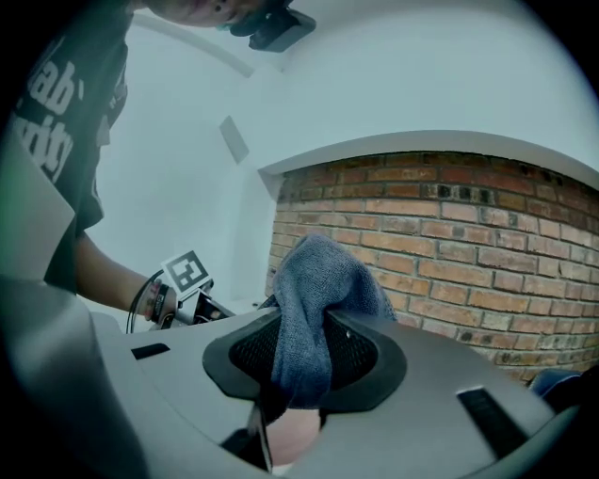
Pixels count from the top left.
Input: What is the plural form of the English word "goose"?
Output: Geese.
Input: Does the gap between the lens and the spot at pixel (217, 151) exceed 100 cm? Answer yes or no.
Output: No
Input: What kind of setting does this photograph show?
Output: It shows an indoor space with pale walls and a section of exposed brick.
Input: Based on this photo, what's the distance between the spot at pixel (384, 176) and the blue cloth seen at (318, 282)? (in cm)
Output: 49.6
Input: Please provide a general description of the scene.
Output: A fisheye view looks past the grey and black body of a gripper, with a blue cloth at its centre. A person in a dark shirt with white lettering stands on the left, with a black-and-white square marker near the hand. A brick wall and pale upper surfaces fill the background.
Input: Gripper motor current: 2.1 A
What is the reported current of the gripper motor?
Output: 2.1 A
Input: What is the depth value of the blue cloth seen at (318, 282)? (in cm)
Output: 9.9
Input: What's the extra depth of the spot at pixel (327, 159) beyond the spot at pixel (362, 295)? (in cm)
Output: 40.0
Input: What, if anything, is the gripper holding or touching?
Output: A blue cloth.
